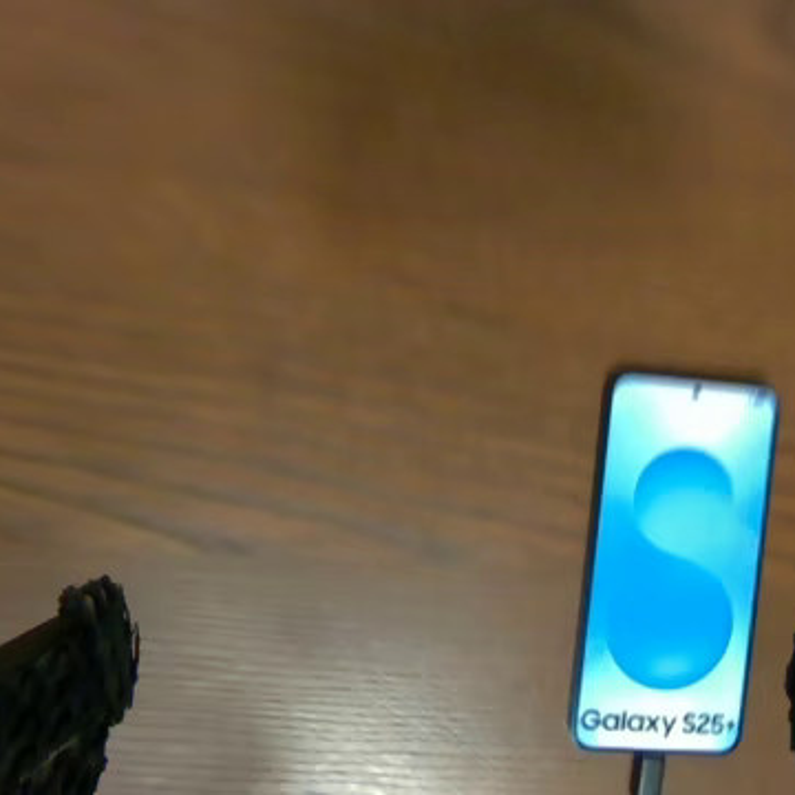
how far ahead along the gripper direction is the phone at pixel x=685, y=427
=> About 0.193 metres
So if I just push forward from here, do I pass within 0.05 metres of the phone? Write 1 for yes and 0 for no.
=> 0
